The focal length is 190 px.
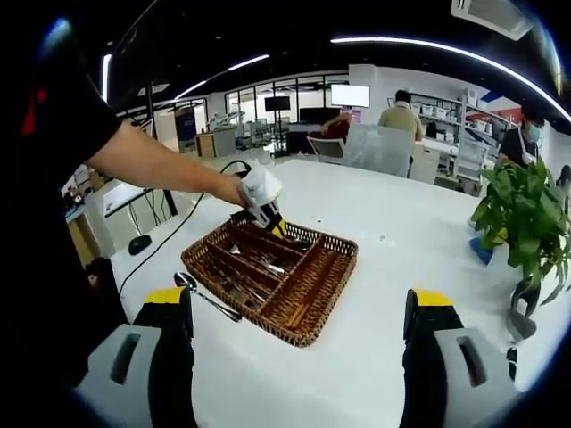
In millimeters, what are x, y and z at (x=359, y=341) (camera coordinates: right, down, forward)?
(112, 231, 252)

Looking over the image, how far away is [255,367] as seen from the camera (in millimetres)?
216

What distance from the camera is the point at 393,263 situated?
41.9 centimetres

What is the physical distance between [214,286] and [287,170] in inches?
33.66

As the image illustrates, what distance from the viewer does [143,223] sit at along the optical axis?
2070mm

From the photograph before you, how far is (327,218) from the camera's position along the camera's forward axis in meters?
0.619

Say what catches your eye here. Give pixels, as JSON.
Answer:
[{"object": "potted plant", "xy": [520, 214]}]

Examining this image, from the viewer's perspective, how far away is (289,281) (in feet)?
1.143

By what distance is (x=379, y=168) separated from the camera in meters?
1.058

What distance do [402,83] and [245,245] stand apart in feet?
17.920

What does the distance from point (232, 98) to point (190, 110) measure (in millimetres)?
1615

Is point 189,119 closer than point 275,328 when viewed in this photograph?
No

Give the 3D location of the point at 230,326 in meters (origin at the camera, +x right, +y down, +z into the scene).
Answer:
(-0.120, 0.221, 0.285)

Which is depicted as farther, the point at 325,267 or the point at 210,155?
the point at 210,155

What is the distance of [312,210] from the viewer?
67.3cm

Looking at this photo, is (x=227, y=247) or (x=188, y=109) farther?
(x=188, y=109)

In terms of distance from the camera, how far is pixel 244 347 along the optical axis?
250 millimetres

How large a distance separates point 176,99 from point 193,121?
1.149 metres
